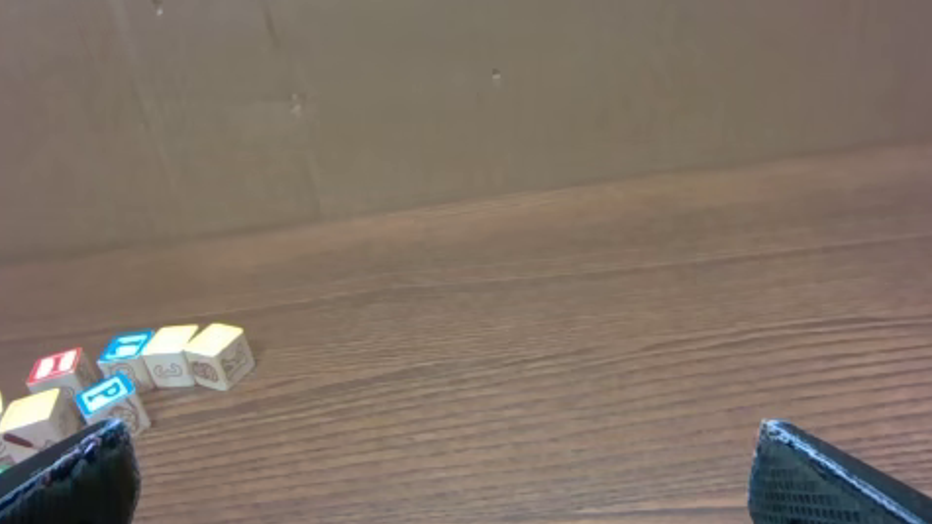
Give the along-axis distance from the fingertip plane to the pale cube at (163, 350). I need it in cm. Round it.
28 centimetres.

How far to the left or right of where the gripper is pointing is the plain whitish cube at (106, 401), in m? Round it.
0.20 metres left, more or less.

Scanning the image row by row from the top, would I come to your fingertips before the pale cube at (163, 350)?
No.

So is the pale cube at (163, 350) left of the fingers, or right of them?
Easy: left.

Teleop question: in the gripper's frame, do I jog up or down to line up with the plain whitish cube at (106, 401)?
Go down.

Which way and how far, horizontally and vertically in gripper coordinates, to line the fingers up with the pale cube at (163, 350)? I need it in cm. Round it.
It's 19 centimetres left and 18 centimetres down.

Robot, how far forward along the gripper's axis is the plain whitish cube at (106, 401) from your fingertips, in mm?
Estimated 230 millimetres.

